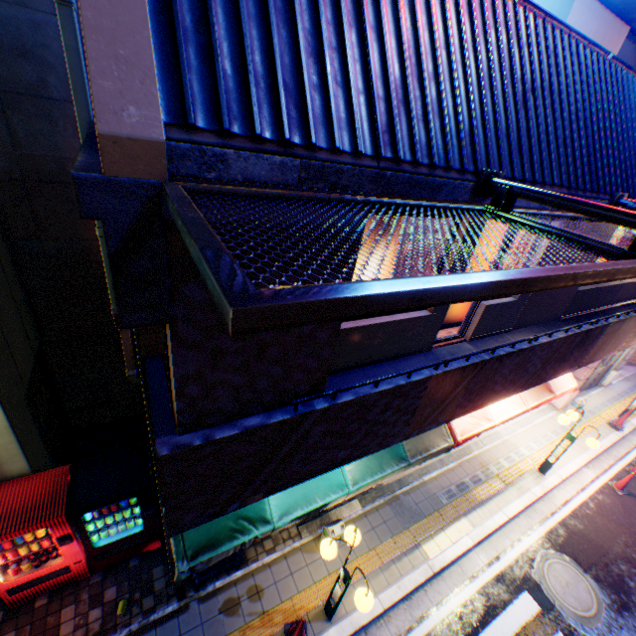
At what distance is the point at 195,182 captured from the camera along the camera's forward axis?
1.60 m

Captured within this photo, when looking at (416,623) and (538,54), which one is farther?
(416,623)

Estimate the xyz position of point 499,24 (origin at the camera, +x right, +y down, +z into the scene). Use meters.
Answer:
(1.58, -2.56, 2.77)

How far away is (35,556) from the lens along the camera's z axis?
5047mm

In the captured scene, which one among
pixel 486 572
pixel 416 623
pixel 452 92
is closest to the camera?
pixel 452 92

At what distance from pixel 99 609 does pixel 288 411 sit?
6.03 metres

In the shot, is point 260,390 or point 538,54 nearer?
point 260,390

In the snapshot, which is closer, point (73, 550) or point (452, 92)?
point (452, 92)

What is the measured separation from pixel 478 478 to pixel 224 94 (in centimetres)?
1053

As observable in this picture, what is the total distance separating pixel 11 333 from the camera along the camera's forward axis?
507 cm

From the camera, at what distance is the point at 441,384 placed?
3.91 metres

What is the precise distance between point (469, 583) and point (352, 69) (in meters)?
9.32

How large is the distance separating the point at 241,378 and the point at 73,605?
6475 mm

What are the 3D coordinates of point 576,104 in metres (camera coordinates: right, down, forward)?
(2.74, -2.25, 3.36)

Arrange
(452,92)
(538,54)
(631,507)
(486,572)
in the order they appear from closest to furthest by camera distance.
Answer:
1. (452,92)
2. (538,54)
3. (486,572)
4. (631,507)

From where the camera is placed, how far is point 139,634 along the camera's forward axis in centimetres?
527

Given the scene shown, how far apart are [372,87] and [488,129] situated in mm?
1236

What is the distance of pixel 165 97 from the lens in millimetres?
1448

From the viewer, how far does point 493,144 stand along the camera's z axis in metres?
2.65

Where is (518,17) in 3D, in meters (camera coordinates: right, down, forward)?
(1.81, -2.72, 2.88)

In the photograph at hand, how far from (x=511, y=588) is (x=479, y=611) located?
3.38ft

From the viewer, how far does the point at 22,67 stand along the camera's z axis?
4574 mm

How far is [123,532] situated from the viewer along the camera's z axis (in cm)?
577
